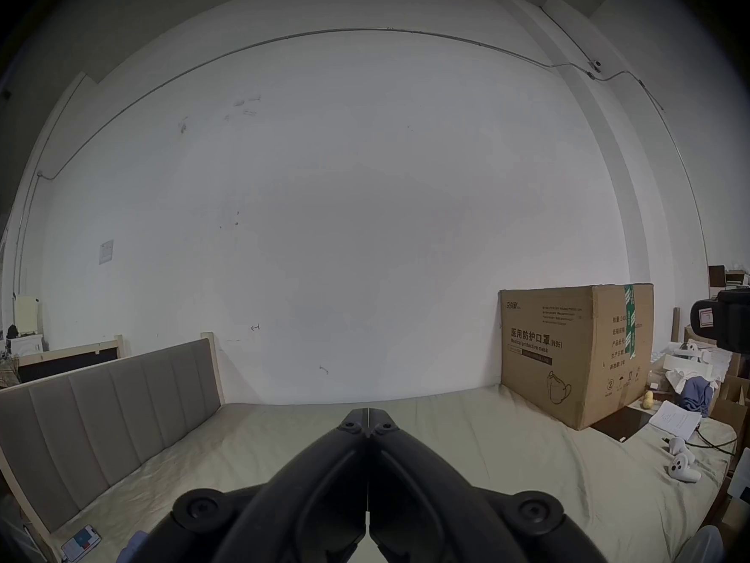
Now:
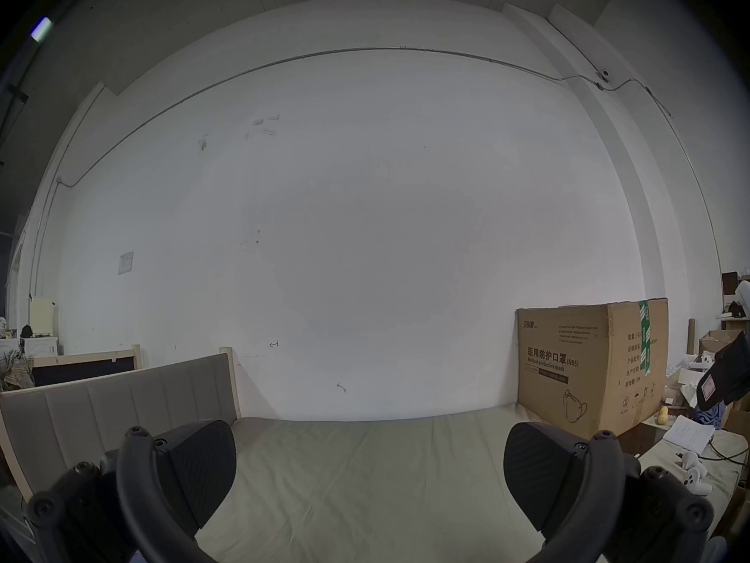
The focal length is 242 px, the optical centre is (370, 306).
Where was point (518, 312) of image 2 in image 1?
[501, 293]
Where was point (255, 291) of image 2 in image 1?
[235, 274]
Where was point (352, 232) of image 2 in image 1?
[333, 212]
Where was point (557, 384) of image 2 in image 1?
[540, 365]
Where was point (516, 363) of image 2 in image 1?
[499, 345]
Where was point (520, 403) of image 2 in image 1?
[504, 384]
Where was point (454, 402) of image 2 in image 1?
[437, 383]
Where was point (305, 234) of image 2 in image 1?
[285, 215]
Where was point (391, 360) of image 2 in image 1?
[373, 341]
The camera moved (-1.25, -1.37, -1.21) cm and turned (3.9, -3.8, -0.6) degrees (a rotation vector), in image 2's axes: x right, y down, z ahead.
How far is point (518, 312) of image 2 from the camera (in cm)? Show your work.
Match in image 1: (501, 293)
Lens distortion: too large to triangulate
Estimated depth ≈ 110.8 cm
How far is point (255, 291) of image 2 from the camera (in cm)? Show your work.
Match in image 1: (235, 274)
Lens distortion: too large to triangulate
Estimated depth ≈ 117.3 cm
